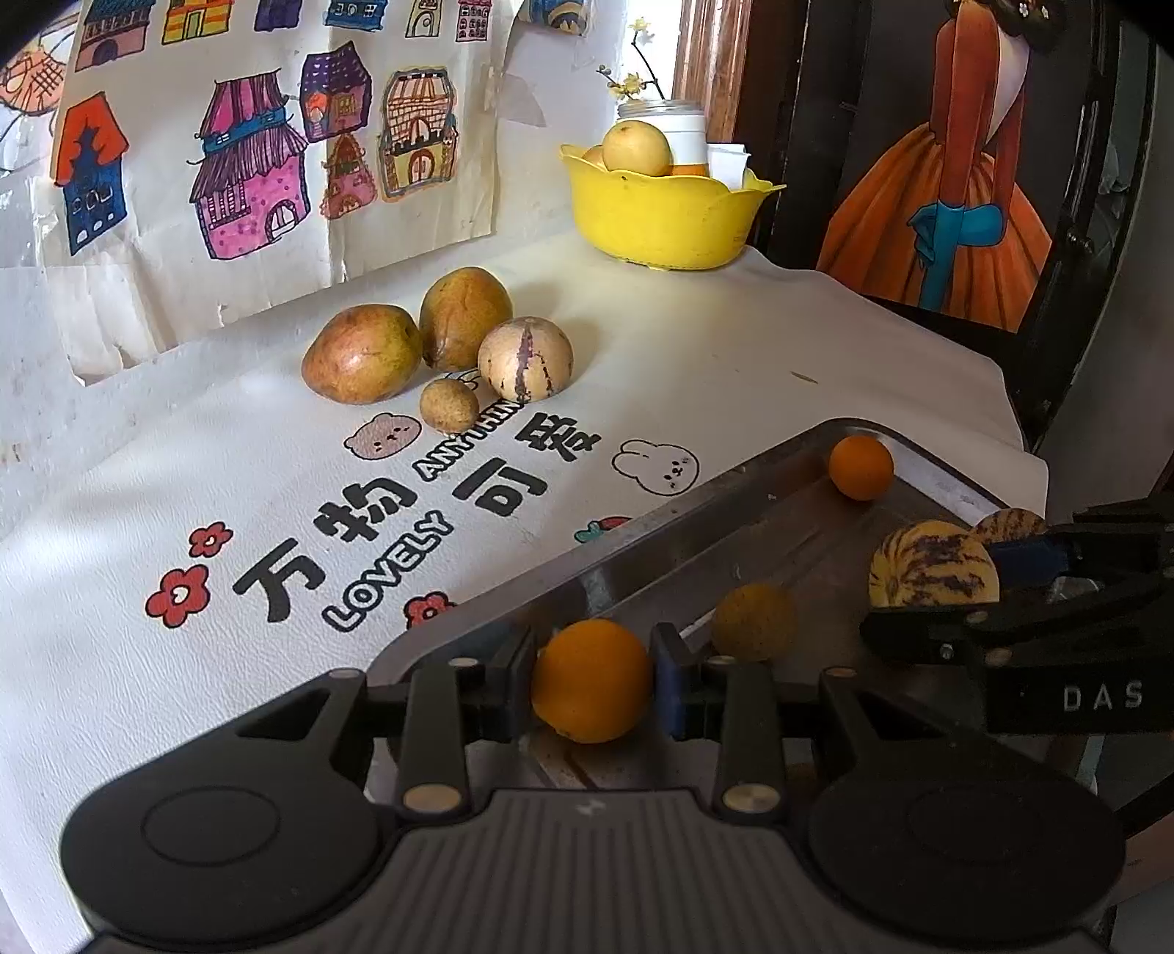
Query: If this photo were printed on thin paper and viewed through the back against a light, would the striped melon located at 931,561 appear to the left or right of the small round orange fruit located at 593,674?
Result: left
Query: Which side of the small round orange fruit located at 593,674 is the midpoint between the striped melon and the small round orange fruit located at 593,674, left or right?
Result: right
